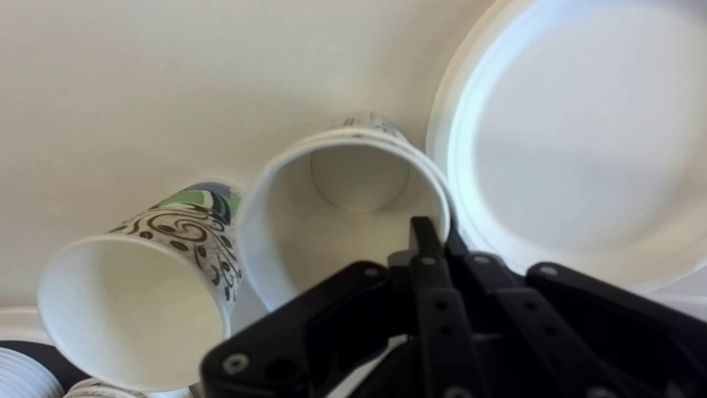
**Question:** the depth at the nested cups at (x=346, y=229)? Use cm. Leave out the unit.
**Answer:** 24.0

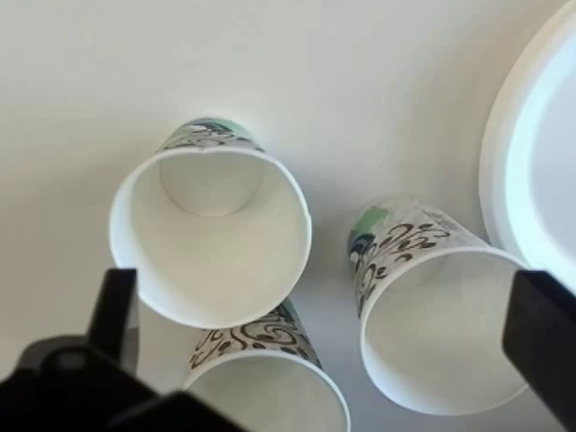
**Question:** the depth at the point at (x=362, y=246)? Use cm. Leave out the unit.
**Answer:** 37.8

